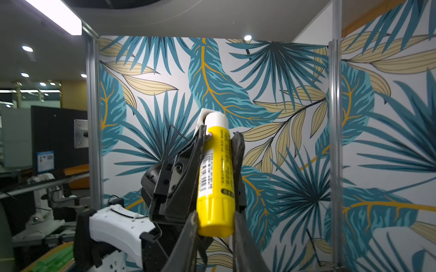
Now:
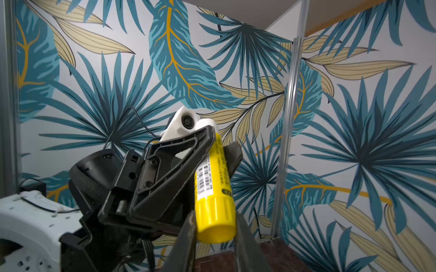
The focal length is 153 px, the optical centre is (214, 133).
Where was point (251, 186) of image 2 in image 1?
[300, 204]
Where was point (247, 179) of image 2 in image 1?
[295, 196]
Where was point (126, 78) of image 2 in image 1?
[172, 110]
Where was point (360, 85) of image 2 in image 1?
[426, 78]
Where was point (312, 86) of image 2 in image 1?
[359, 88]
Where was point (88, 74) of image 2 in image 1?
[145, 112]
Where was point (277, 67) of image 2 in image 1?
[313, 74]
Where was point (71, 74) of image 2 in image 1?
[134, 114]
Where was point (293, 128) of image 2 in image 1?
[343, 136]
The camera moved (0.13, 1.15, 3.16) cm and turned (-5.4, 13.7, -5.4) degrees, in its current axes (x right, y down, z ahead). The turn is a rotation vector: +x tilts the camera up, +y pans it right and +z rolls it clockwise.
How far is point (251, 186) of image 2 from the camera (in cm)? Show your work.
In image 1: (300, 204)
Lens distortion: small, but non-square pixels can throw off triangulation
Depth by eye ~ 76.6 cm
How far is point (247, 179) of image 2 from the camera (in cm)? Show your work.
In image 1: (295, 196)
Lens distortion: small
Without the rotation = (295, 196) rotated by (5.4, -13.7, 5.4) degrees = (246, 180)
Disparity in x = 246 - 247 = -1 px, too small to triangulate
Depth by eye ~ 75.2 cm
